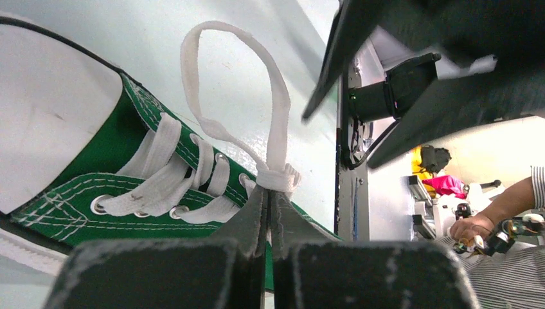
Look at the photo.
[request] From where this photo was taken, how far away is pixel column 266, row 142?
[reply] Approx. 277 mm
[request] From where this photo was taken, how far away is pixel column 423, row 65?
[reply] Approx. 395 mm
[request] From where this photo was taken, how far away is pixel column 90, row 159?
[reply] Approx. 109 mm
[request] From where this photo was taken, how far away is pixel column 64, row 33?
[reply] Approx. 146 mm
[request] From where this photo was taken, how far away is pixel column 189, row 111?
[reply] Approx. 206 mm
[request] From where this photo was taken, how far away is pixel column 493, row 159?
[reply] Approx. 3594 mm
